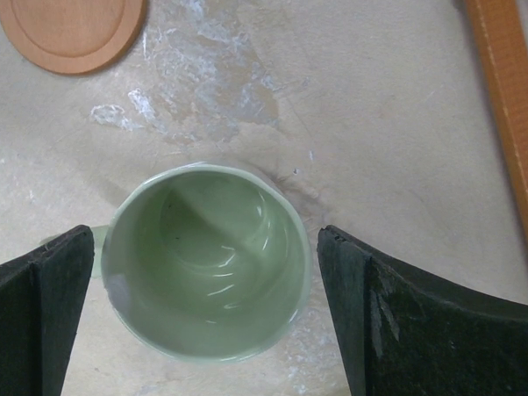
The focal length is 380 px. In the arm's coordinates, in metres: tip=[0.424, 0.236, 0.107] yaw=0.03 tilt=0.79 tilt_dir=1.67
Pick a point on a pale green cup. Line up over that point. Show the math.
Pale green cup: pixel (206, 253)
Where the gripper would land: (214, 210)
Offset right in the image ≈ -0.004 m
Offset up in the image ≈ -0.024 m
Image right, in the arm's axes = (cos(yaw), sin(yaw)) = (cos(0.03), sin(0.03)) = (1.000, 0.030)
Image up, in the arm's axes = (-sin(yaw), cos(yaw)) = (-0.030, 1.000)
Move = offset right × image right + offset up × image up = -0.004 × (1.000, 0.030) + (-0.024) × (-0.030, 1.000) = (-0.003, -0.024) m
Goal = tip + move = (0.424, 0.236) + (-0.003, -0.024) = (0.421, 0.212) m
Distance to move = √((-0.003)² + (-0.024)²) = 0.024 m
Already lined up (within 0.02 m)? 0.024 ≥ 0.02, so no
